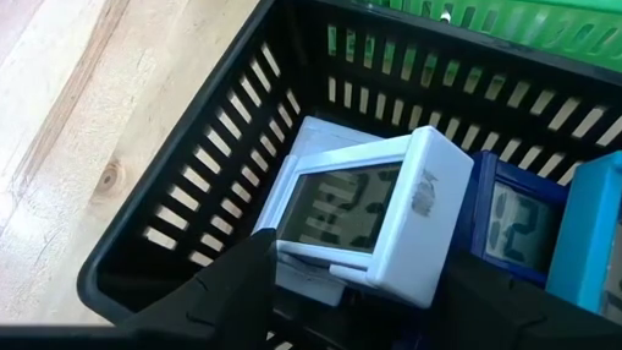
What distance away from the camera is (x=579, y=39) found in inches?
5.08

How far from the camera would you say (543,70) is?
4.25 inches

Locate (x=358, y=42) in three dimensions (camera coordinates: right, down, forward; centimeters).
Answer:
(1.6, -4.4, 13.1)

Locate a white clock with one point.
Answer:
(370, 213)

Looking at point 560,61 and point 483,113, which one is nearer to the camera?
point 560,61

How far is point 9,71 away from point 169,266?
16.4cm

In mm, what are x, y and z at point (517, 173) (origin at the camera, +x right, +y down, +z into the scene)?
(62, -1, 119)

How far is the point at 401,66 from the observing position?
0.130 m

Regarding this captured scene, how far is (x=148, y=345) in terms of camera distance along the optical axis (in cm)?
3.8

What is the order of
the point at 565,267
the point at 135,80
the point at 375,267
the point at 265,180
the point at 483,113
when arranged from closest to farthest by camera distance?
the point at 375,267
the point at 565,267
the point at 483,113
the point at 265,180
the point at 135,80

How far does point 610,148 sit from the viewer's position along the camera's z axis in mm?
114

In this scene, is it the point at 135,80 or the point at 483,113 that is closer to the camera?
the point at 483,113

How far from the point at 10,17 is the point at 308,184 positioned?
219 mm

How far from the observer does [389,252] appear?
8.0cm

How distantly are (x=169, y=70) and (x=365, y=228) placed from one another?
0.147 m

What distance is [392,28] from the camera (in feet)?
0.397

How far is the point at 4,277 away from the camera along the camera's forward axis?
161 mm

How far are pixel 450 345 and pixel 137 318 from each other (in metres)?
0.060
